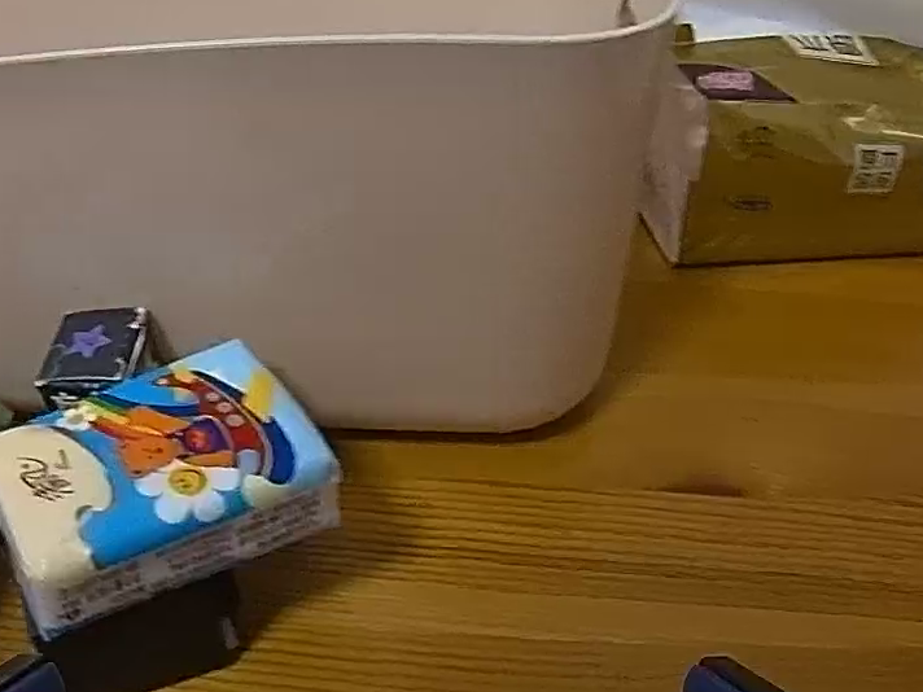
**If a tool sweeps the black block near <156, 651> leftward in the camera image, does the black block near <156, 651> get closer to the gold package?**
no

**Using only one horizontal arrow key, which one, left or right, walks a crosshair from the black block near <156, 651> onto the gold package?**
right

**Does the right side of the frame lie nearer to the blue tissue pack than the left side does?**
no

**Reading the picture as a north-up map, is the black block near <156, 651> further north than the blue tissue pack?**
no

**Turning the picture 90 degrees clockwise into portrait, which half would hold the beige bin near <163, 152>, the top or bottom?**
top

